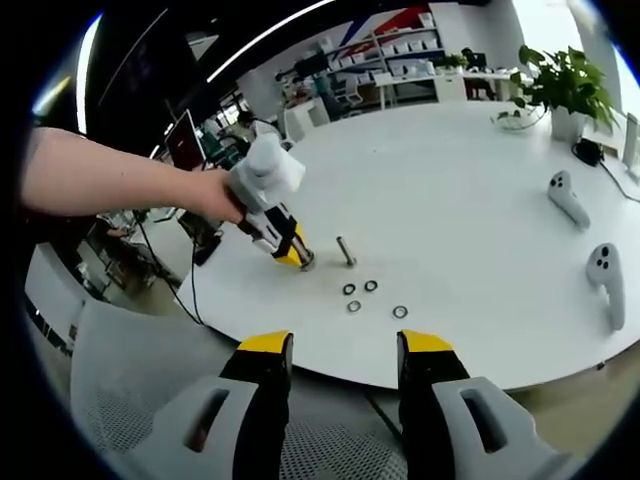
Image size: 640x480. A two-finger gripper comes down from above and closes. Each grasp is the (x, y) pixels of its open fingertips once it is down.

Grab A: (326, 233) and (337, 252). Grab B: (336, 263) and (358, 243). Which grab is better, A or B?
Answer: B

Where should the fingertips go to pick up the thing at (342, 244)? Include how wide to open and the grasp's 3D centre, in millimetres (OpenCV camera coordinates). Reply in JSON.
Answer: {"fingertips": [[338, 262], [355, 244]], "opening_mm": 39, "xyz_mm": [15, 17, 314]}

